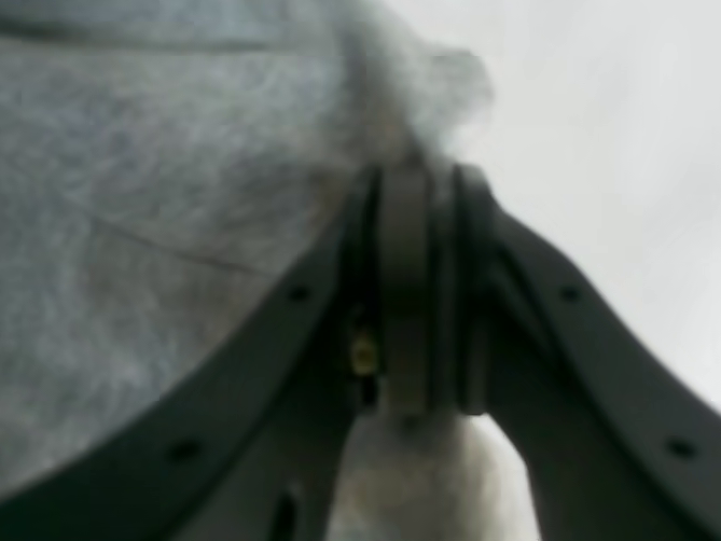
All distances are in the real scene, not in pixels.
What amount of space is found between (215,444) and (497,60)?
0.182 meters

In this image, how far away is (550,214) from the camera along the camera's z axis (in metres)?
0.203

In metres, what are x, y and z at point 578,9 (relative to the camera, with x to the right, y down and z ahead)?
(0.081, -0.098, 0.207)

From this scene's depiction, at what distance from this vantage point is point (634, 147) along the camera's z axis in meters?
0.206

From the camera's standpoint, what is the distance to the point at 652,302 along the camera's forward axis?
20.3cm

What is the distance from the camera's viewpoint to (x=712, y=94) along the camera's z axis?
0.682 feet

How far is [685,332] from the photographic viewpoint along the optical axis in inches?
7.96

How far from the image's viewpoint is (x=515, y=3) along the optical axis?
206mm

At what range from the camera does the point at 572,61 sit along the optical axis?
0.678ft

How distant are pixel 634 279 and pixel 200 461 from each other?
0.183 metres

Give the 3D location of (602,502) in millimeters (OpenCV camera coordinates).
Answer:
(27, 26, 65)

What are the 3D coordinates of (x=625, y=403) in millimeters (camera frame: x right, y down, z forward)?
(29, 15, 63)

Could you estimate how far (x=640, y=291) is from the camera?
0.203 metres

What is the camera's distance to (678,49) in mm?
208
